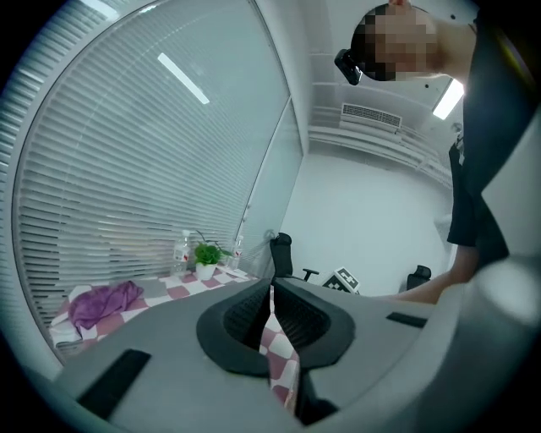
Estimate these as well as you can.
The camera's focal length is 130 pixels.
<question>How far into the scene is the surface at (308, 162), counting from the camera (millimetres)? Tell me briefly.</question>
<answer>The depth of the surface at (308, 162) is 2173 mm.</answer>
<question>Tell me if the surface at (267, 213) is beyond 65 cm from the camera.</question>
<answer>Yes</answer>
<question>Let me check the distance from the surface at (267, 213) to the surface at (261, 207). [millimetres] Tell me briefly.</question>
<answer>The estimated distance from the surface at (261, 207) to the surface at (267, 213) is 207 mm.</answer>
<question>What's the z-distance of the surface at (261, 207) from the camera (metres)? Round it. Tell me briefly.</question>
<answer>In this image, the depth of the surface at (261, 207) is roughly 1.25 m.</answer>
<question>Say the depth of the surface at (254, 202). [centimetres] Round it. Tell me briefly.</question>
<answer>The depth of the surface at (254, 202) is 107 cm.</answer>
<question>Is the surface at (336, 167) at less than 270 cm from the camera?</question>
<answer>Yes</answer>
